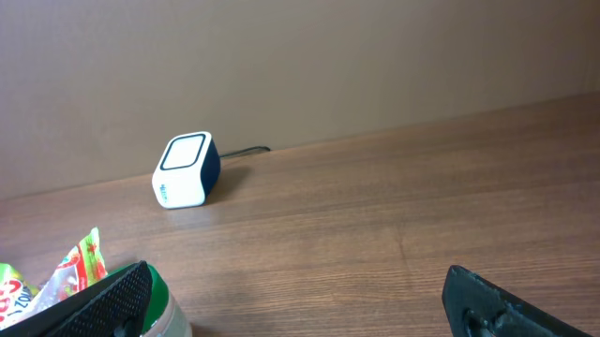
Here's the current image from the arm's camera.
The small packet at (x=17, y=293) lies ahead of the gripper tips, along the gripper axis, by 17 centimeters.
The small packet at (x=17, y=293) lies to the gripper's left.
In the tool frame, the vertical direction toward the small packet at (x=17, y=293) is down.
